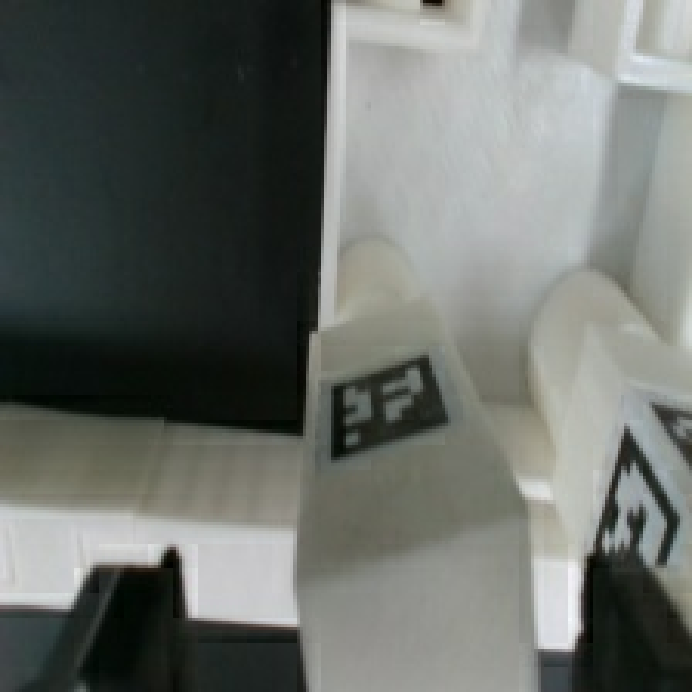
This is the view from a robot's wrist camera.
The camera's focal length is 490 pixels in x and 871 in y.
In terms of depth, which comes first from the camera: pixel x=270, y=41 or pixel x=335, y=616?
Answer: It looks like pixel x=335, y=616 is nearer.
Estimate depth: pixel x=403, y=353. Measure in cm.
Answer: Somewhere near 10.1cm.
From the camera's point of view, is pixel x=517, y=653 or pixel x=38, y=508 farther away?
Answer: Pixel x=38, y=508, I'd say.
